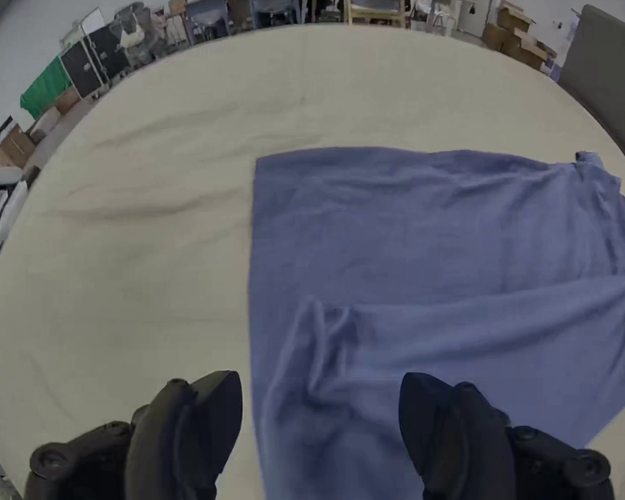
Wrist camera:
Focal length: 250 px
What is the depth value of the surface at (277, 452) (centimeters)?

12.3

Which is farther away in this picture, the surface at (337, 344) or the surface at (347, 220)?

surface at (347, 220)

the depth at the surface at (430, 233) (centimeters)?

19.0

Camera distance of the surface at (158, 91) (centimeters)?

45.3

